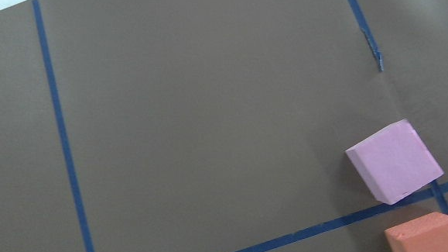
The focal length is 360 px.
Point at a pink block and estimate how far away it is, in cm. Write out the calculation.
Location: (394, 162)
Edge pixels: (364, 182), (424, 143)
Size in the image = sqrt((424 - 364)^2 + (182 - 143)^2) = 72 px
Physical size: about 7.1 cm
Distance = focal length * physical size / size in the image = 360 * 7.1 / 72 = 35.5 cm
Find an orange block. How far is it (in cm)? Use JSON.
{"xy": [433, 251], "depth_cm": 33.6}
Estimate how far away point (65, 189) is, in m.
0.448
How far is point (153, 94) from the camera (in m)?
0.454
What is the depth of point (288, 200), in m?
0.411
